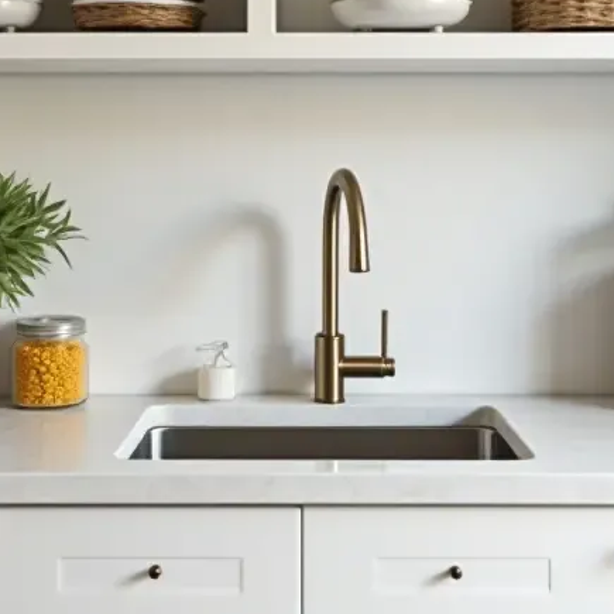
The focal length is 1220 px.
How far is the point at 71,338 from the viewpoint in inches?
79.1

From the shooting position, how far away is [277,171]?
2117mm

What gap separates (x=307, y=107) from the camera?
2.11 m

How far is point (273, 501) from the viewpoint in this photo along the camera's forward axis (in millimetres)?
1561

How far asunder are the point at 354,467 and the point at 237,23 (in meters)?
0.87

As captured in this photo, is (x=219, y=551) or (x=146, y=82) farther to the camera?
(x=146, y=82)

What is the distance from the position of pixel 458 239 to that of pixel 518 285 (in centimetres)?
13

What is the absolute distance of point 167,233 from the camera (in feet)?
6.96

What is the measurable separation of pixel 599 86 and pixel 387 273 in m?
0.49

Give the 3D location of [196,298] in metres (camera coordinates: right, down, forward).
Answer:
(-0.19, -0.02, 2.13)

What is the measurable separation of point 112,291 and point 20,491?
64 centimetres

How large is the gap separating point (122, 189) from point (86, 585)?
2.56 ft

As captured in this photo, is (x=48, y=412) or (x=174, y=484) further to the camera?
(x=48, y=412)

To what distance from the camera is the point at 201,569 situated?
5.15ft

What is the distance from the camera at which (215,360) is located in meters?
2.09

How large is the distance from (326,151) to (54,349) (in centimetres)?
57

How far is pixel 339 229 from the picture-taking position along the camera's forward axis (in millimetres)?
2082

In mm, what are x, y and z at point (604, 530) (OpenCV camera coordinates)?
(375, 279, 1581)

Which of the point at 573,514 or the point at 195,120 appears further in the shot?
the point at 195,120

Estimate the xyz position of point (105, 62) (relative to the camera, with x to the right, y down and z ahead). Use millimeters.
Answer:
(-312, -377, 1858)

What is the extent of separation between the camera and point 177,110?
210 cm
